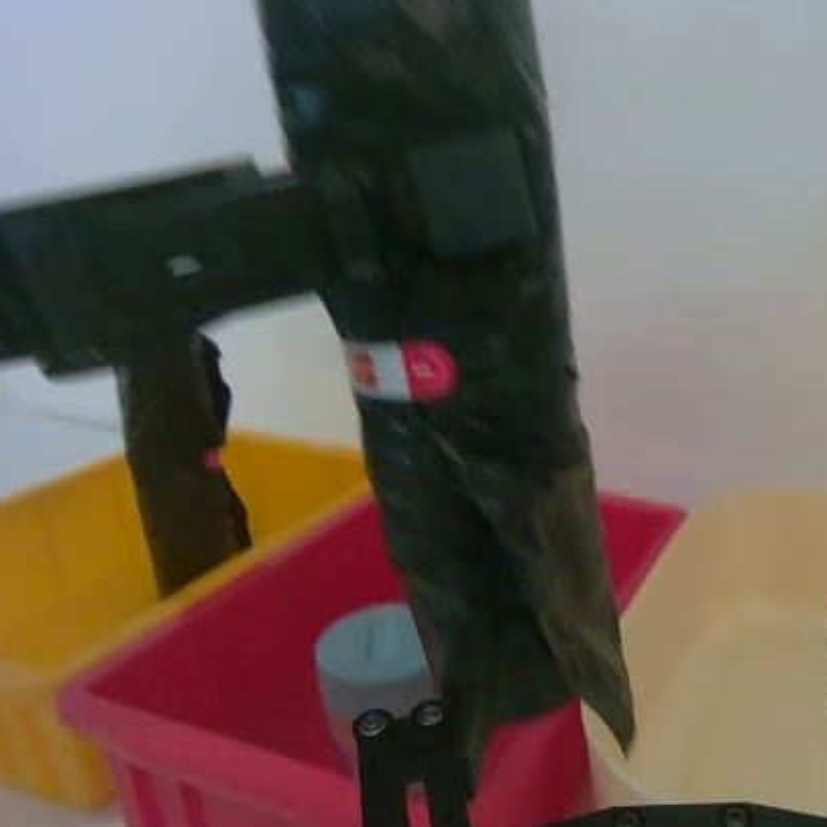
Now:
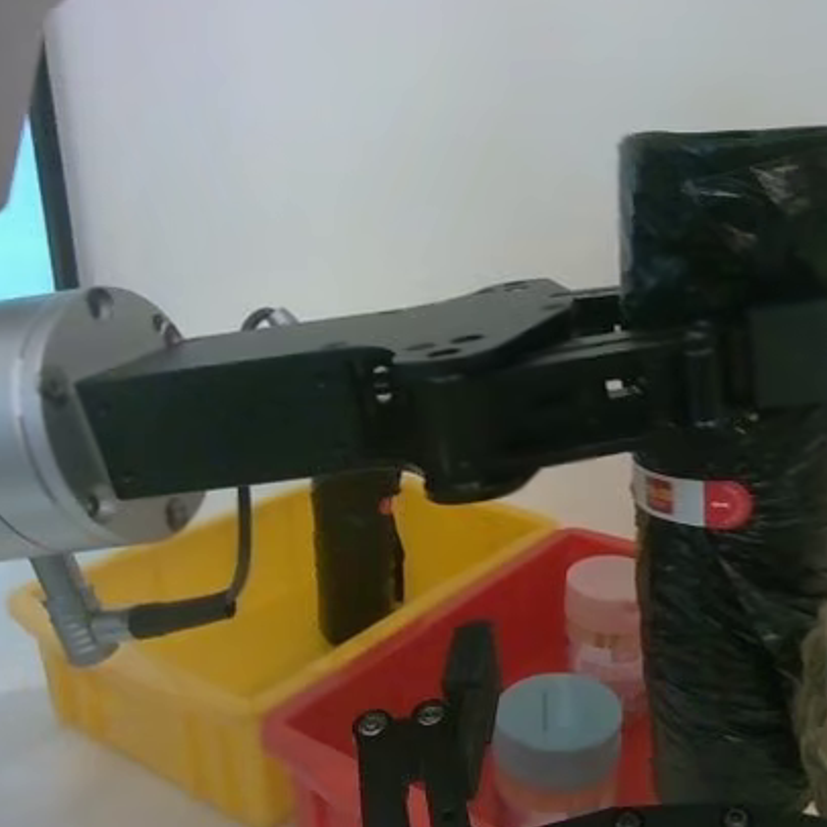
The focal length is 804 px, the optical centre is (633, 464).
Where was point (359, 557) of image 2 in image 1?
[184, 516]
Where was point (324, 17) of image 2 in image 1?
out of view
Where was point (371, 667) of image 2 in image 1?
[190, 624]
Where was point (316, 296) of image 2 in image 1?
hidden
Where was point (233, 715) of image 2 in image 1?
[27, 692]
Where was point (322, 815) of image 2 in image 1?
[142, 781]
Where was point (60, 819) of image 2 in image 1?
out of view
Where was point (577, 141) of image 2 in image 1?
hidden
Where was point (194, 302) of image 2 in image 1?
out of view
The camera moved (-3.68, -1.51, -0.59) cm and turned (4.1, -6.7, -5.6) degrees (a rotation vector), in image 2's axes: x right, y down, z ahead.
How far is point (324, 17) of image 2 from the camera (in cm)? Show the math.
Same point in image 1: out of view, so can't triangulate
Estimated depth ~ 59.2 cm
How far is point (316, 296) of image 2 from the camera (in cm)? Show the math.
Same point in image 1: hidden, so can't triangulate
Estimated depth ~ 67.5 cm
